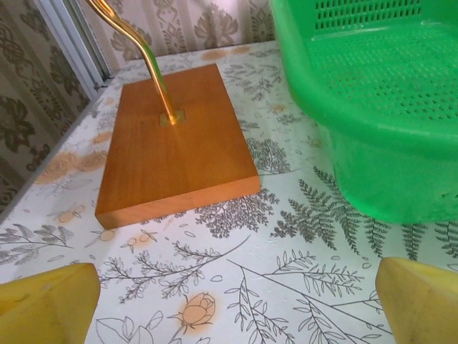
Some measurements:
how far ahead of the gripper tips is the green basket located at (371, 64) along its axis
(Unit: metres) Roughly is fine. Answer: 0.26 metres
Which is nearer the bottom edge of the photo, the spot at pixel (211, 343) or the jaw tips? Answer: the spot at pixel (211, 343)
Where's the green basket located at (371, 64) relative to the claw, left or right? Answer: right
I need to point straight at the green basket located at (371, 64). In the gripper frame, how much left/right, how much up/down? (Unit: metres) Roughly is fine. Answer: 0.15 metres to the right / 0.04 metres up
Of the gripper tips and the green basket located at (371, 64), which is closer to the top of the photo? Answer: the green basket located at (371, 64)
